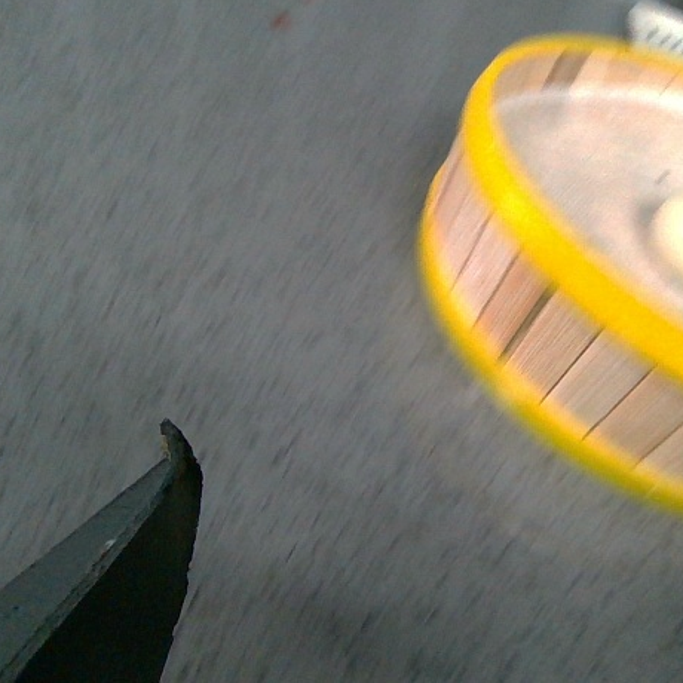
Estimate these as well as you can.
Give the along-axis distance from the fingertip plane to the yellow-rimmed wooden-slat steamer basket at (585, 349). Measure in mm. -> 73
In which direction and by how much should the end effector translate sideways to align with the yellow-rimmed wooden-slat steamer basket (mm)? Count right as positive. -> 51
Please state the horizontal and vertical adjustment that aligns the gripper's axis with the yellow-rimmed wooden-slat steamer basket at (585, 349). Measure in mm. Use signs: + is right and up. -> (51, -22)
